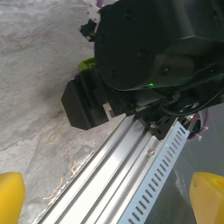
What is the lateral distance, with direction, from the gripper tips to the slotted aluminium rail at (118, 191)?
right 1.8 centimeters
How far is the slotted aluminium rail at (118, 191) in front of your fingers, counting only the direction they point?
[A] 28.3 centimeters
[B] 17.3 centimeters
[B]
